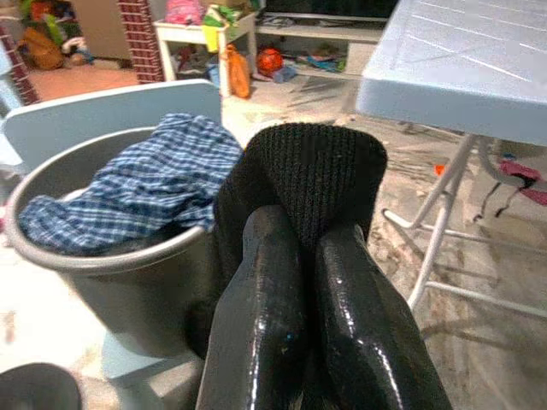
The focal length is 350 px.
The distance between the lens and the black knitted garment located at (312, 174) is 0.081 m.
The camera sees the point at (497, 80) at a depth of 0.326 m.
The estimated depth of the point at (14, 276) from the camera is 1.072 m.
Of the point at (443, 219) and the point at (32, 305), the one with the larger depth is the point at (32, 305).
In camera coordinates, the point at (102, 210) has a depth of 0.409 m.
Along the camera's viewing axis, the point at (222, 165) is 0.469 m out.
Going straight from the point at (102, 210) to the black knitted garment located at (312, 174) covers 0.390 m.
